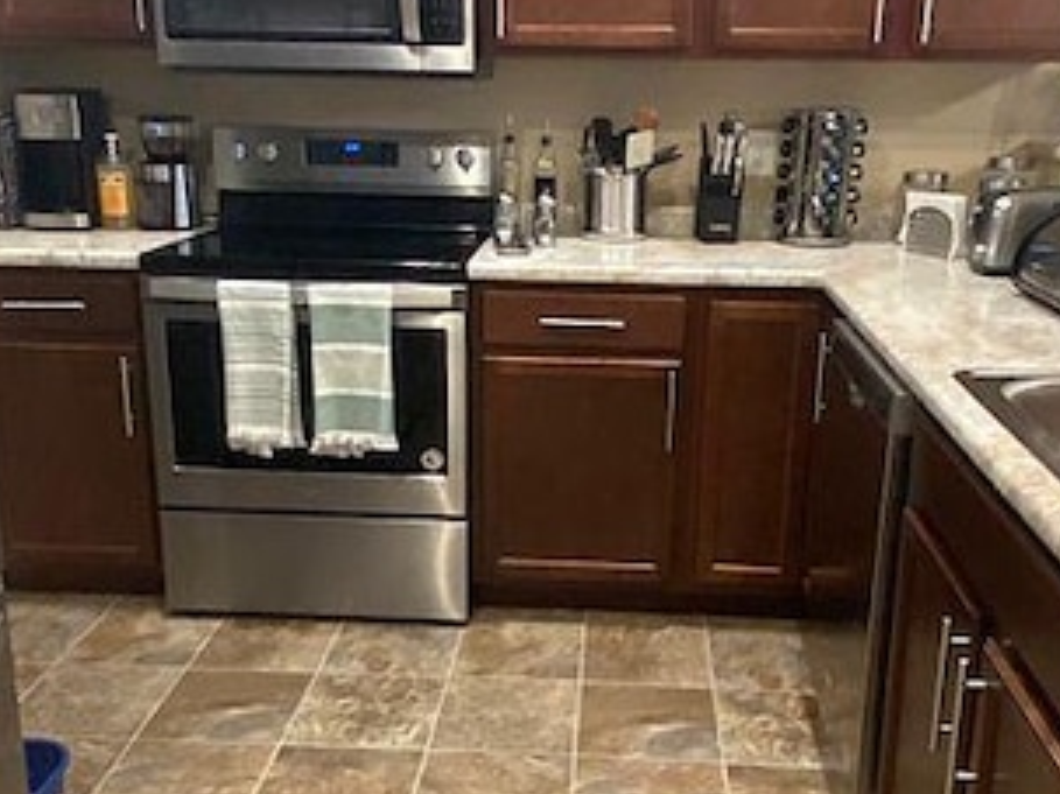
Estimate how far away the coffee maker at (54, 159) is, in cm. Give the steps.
Endpoints: (61, 88), (62, 230)
Actual size ≈ 37.2 cm
Size in pixels = √((62 - 61)² + (230 - 88)²) = 142 px
Focal length ≈ 1250 px
Distance from the camera = focal length × actual size / size in pixels = 1250 × 37.2 / 142 = 327.5 cm
